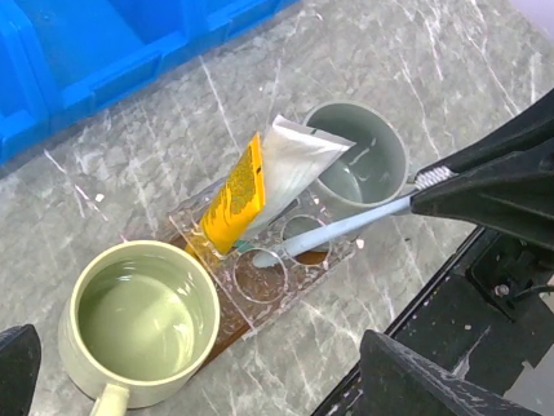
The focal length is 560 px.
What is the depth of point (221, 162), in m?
0.517
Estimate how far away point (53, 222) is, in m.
0.456
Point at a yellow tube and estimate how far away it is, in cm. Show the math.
Pixel: (239, 200)
Opposite edges: (224, 183), (262, 208)
Size in the image = √((262 − 224)² + (208 − 183)²) = 45 px
True size ≈ 2.9 cm
Distance from the camera = focal length × true size ÷ size in the image = 560 × 2.9 ÷ 45 = 36.1 cm
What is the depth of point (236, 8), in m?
0.505
